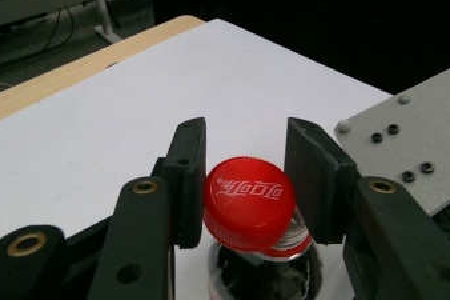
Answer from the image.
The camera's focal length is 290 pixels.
how far away is the red cap seen at [248, 188] from the camera in this shot
Roughly is fine.

Depth: 4 inches.

Edge to edge, how wide is the red cap seen at [248, 188]? Roughly is fine.

Probably around 1 inch.

Report the depth value at the bottle. Roughly is fine.

I'd say 5 inches.

